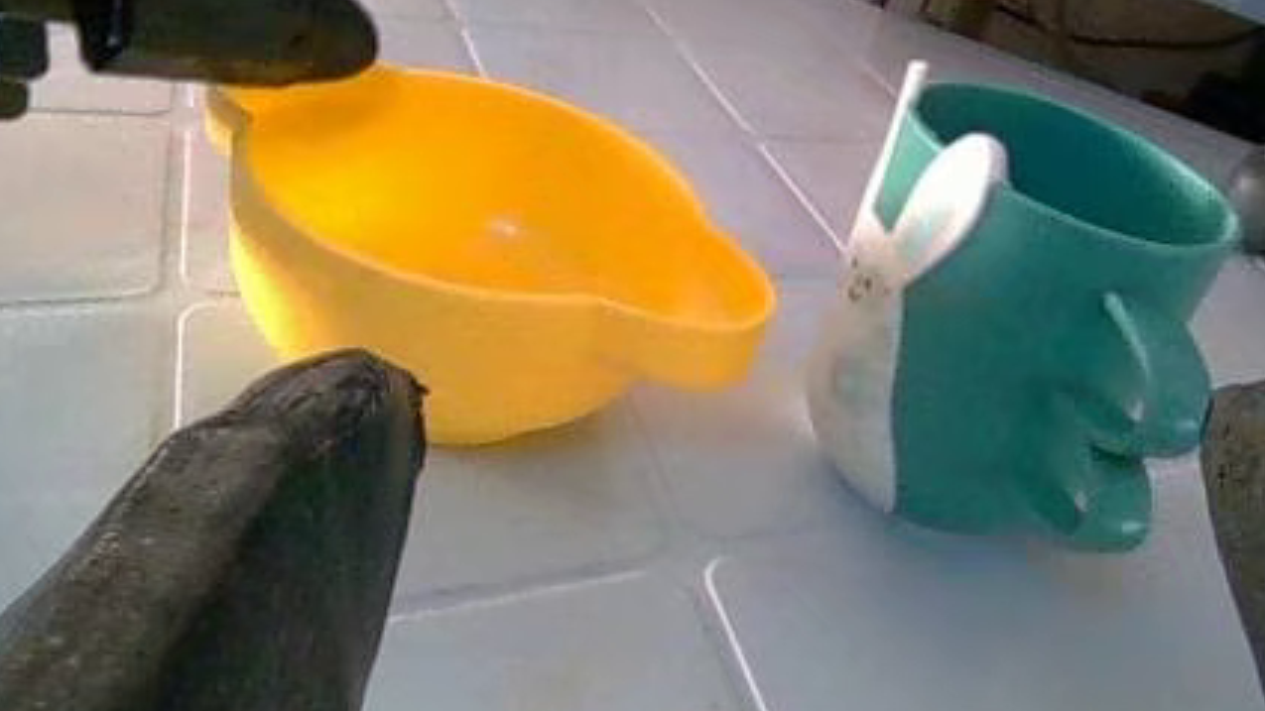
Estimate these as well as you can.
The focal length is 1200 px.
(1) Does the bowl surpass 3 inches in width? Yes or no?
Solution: Yes.
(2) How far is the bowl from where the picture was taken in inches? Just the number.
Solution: 12.7
